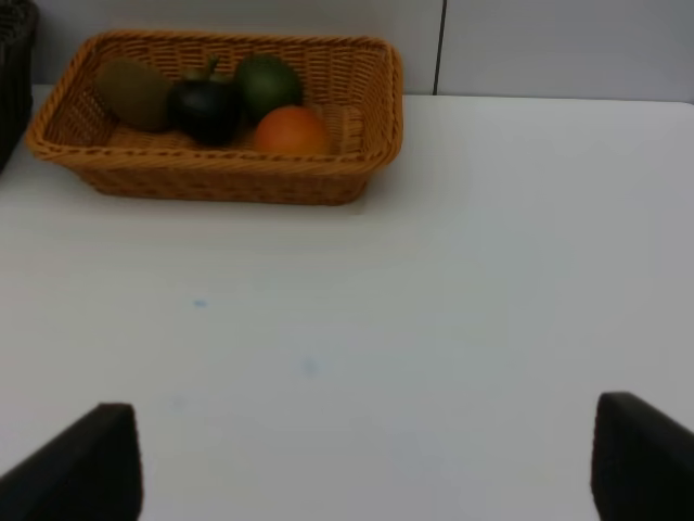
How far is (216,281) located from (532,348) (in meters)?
0.238

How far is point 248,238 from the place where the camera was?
21.00 inches

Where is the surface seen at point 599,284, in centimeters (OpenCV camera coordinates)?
(19.1, 1.5, 49.6)

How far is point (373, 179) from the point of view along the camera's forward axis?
583 millimetres

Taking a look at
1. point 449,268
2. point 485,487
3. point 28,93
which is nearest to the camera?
point 485,487

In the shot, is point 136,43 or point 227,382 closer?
point 227,382

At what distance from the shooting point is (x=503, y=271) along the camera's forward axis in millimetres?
505

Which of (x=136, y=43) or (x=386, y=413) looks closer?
(x=386, y=413)

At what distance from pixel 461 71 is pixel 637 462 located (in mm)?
602

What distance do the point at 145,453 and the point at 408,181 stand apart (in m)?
0.315

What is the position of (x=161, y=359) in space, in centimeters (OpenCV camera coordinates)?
(-12.7, 6.5, 45.1)

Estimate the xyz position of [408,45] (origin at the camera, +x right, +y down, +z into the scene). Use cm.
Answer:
(6.0, -21.3, 63.5)

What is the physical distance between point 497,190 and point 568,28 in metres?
0.176

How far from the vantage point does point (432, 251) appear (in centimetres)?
52.2

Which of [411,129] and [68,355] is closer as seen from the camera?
[68,355]

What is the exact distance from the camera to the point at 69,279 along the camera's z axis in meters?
0.503

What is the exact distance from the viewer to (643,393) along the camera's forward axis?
43.1 centimetres

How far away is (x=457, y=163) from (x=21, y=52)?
392 millimetres

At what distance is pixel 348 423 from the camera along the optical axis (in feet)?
1.364

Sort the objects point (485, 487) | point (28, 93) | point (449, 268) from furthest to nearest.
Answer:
point (28, 93) > point (449, 268) > point (485, 487)

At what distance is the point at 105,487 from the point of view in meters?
0.099

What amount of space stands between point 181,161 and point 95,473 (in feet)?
1.372

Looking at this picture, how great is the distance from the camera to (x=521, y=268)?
1.666 ft
